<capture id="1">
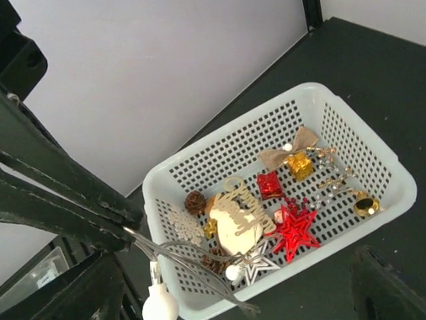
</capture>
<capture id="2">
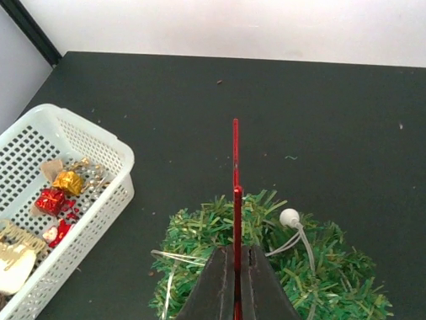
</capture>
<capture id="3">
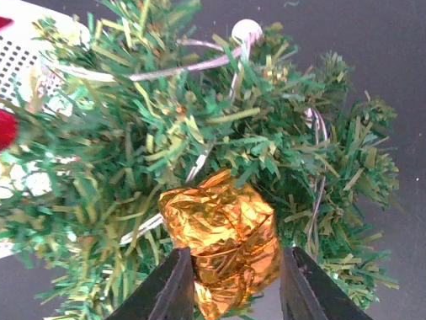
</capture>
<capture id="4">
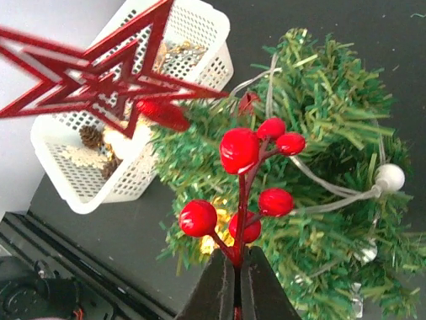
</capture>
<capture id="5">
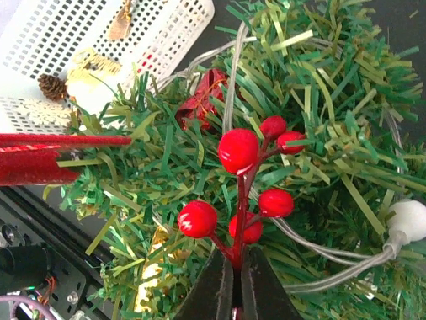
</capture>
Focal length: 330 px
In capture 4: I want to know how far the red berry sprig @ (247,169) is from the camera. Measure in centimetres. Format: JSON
{"result_cm": 9}
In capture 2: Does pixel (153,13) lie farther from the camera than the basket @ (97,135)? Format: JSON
{"result": true}
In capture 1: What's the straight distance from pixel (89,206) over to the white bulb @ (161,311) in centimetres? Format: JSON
{"result_cm": 8}
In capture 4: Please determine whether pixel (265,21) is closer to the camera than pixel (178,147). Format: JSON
{"result": false}
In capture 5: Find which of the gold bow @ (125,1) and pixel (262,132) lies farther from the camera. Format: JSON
{"result": "gold bow @ (125,1)"}
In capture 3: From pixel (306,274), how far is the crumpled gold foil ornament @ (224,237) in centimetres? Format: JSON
{"result_cm": 4}
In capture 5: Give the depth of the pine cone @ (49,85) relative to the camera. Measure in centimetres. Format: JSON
{"result_cm": 54}
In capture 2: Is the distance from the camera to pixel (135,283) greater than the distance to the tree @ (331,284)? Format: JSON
{"result": true}
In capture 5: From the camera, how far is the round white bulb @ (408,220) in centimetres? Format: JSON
{"result_cm": 12}
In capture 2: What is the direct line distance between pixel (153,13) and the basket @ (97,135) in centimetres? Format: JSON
{"result_cm": 31}
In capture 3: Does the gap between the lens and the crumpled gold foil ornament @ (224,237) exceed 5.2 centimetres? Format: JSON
{"result": true}
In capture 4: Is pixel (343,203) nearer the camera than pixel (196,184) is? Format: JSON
{"result": true}
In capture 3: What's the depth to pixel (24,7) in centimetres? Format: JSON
{"result_cm": 46}
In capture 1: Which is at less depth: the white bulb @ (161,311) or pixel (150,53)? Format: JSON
{"result": "white bulb @ (161,311)"}
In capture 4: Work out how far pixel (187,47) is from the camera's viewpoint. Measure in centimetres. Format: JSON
{"result_cm": 60}
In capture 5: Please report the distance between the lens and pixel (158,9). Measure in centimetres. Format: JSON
{"result_cm": 49}
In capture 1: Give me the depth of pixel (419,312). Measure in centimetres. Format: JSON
{"result_cm": 6}
